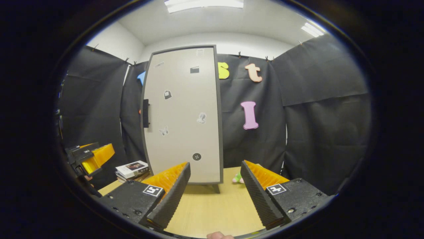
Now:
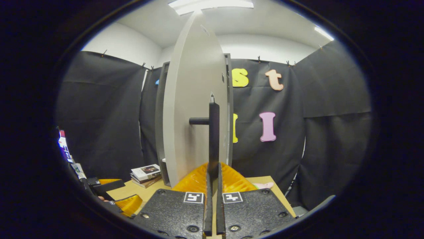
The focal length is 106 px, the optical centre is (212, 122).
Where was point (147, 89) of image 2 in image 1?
[129, 84]
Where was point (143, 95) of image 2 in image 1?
[124, 90]
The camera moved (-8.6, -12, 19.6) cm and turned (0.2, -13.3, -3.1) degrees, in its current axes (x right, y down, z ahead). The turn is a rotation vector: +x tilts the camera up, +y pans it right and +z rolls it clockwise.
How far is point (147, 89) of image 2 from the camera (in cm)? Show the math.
Match in image 1: (129, 84)
Lens distortion: too large to triangulate
Depth by eye ≈ 47.0 cm
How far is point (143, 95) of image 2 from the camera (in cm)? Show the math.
Match in image 1: (124, 90)
Lens distortion: too large to triangulate
Depth by eye ≈ 47.1 cm
